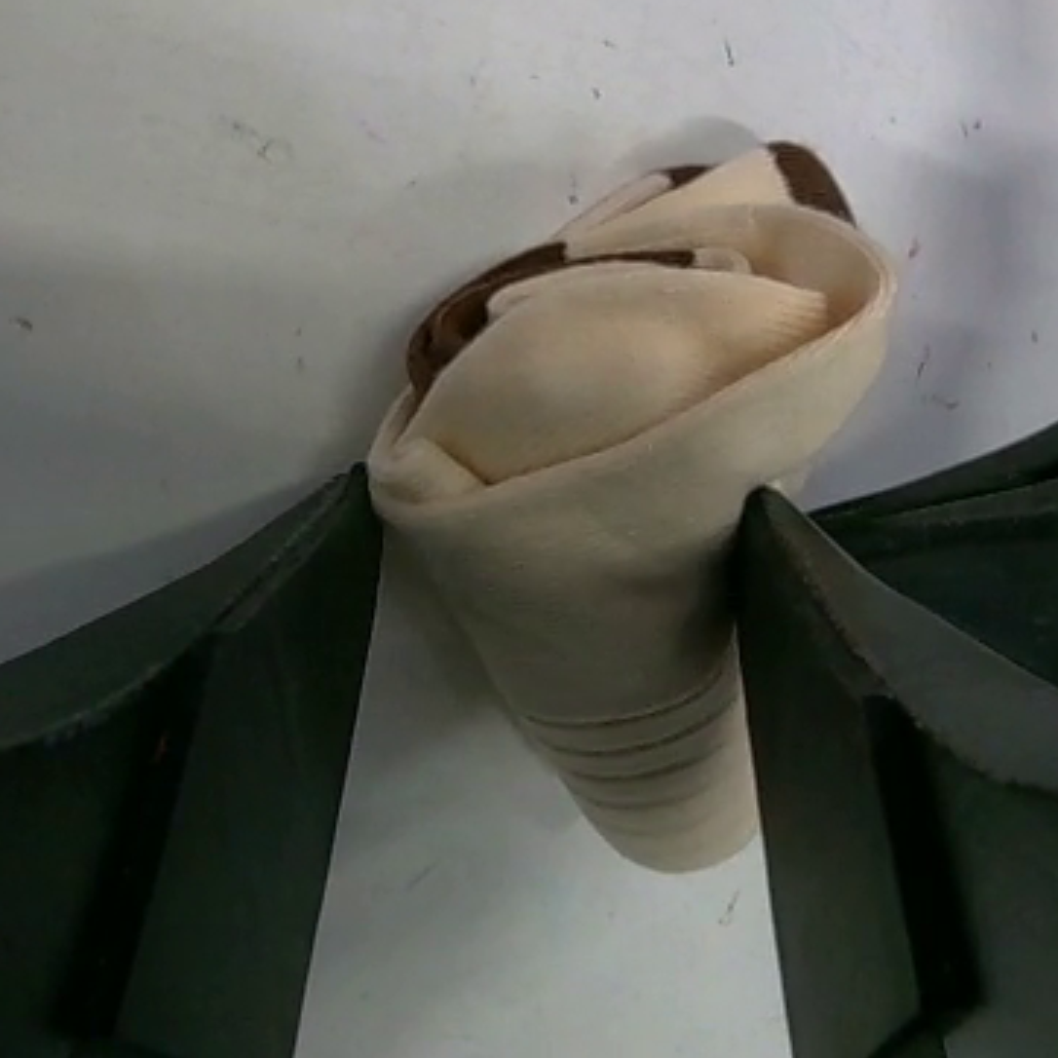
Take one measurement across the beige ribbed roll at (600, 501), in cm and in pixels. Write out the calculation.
Actual size ≈ 8.6 cm
Endpoints: (535, 750), (685, 182)
Size in the image = √((685 − 535)² + (750 − 182)²) = 587 px
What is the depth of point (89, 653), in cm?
8.7
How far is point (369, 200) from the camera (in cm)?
15.2
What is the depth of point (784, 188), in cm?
18.5
